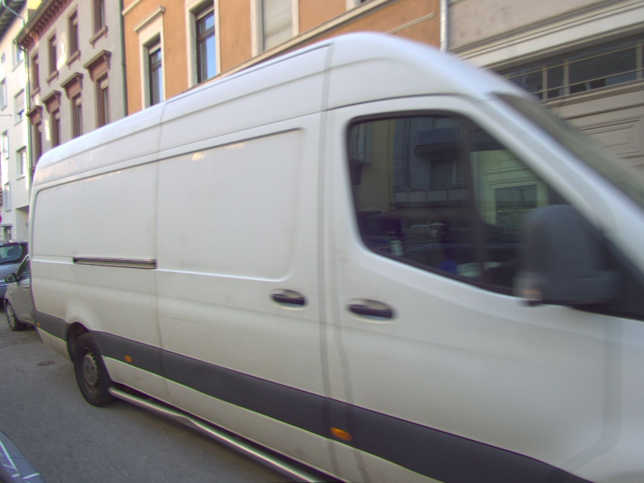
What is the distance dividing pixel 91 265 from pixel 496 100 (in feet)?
11.0

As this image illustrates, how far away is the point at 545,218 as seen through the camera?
139 cm

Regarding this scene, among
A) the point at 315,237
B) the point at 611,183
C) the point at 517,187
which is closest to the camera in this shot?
the point at 611,183

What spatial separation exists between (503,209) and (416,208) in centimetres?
35

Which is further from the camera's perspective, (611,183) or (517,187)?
(517,187)

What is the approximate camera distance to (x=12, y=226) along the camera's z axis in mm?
21467

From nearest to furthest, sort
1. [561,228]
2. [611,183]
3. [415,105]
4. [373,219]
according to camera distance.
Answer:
[611,183], [561,228], [415,105], [373,219]

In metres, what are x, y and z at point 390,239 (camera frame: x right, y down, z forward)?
(0.30, -0.01, 1.80)

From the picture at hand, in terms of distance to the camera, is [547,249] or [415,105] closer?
[547,249]

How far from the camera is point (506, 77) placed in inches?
57.7

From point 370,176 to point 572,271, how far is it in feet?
2.86

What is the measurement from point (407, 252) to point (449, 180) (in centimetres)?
34

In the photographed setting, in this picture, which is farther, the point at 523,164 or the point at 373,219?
the point at 373,219

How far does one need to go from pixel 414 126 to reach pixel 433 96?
136 mm

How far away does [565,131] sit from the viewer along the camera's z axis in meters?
1.36

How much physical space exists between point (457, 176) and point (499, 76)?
376mm

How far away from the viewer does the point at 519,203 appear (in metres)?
1.45

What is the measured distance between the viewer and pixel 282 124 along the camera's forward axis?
203cm

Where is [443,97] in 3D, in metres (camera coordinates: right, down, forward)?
(0.47, -0.54, 1.56)

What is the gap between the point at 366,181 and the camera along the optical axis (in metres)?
1.77

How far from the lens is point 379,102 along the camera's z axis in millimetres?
1711

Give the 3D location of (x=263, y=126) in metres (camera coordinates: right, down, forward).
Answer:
(-0.30, -0.58, 2.05)

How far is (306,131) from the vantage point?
2.06 metres
